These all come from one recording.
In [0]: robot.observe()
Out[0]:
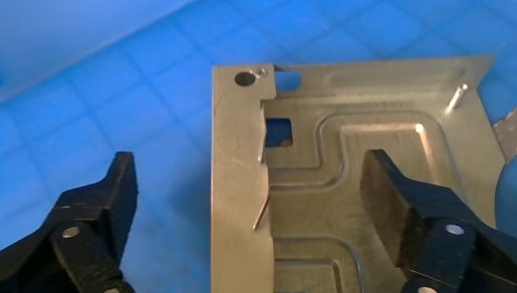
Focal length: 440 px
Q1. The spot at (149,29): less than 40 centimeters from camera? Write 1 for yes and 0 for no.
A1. 1

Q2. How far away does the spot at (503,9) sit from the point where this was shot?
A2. About 26.1 centimeters.

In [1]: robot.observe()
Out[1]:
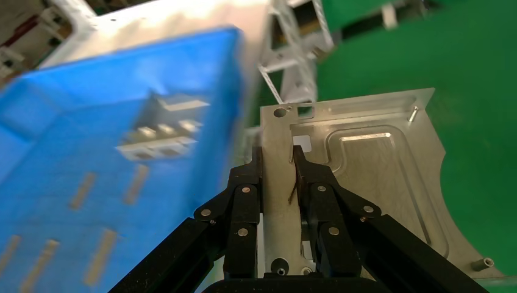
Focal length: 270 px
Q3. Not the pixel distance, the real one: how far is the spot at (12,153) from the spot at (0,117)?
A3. About 5.5 centimeters.

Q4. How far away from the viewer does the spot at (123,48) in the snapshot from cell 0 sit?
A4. About 26.1 centimeters.

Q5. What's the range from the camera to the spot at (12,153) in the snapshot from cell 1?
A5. About 40.1 centimeters.

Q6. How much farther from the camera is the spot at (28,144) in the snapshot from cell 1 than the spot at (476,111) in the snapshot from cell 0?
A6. 20.3 centimeters.

